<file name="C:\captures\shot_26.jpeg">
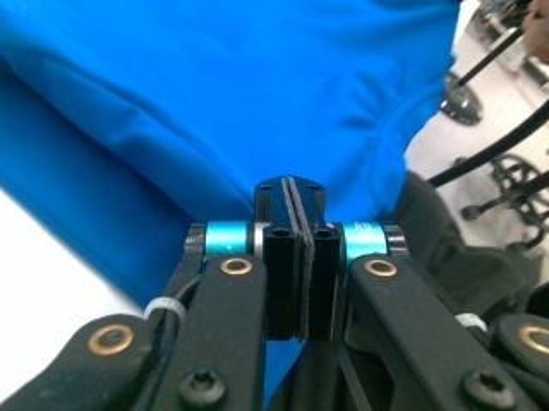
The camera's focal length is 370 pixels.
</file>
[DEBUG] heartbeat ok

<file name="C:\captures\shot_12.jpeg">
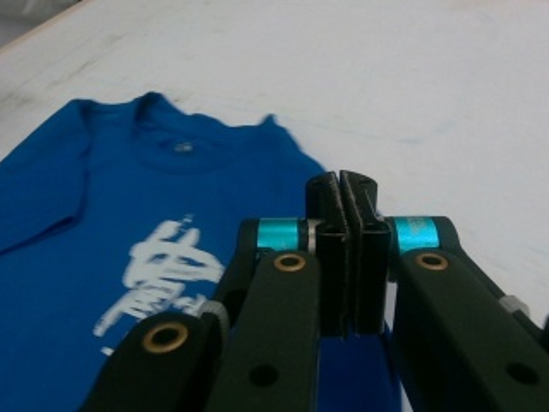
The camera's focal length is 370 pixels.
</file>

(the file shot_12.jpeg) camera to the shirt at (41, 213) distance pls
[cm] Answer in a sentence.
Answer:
I'd estimate 27 centimeters.
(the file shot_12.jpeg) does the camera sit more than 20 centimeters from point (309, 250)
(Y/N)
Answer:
N
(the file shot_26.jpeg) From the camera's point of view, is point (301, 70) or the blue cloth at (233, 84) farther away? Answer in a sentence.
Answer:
Point (301, 70) is farther.
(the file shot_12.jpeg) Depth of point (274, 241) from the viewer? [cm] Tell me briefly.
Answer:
Depth: 9 centimeters.
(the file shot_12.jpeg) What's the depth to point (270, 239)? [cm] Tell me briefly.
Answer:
Somewhere near 9 centimeters.
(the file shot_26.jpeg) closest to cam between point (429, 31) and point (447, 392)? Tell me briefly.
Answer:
Looks like point (447, 392).
